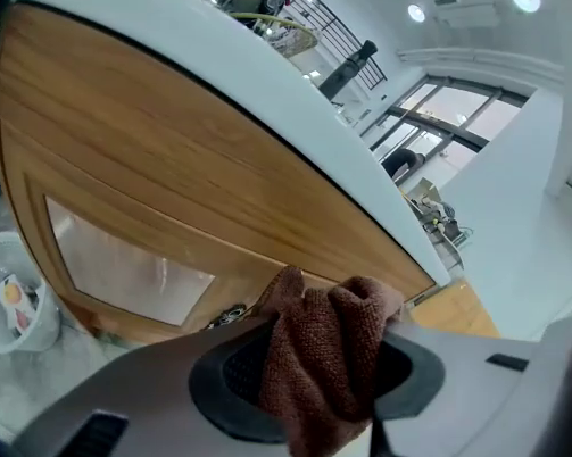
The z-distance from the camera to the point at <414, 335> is 5.9cm.
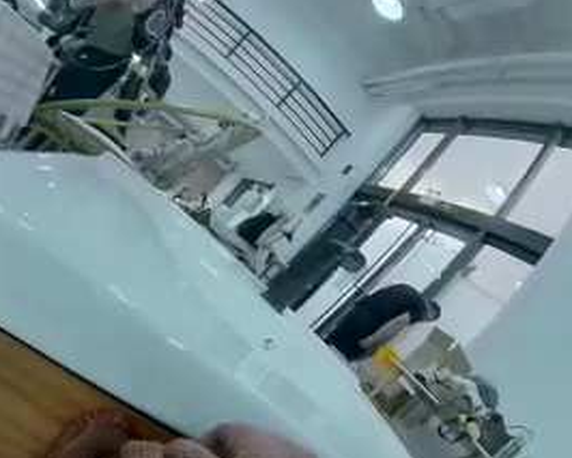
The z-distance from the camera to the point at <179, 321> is 8.6cm.
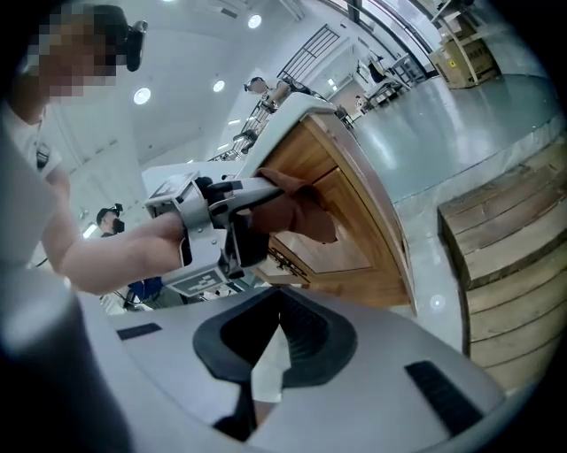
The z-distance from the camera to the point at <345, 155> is 14.6cm.
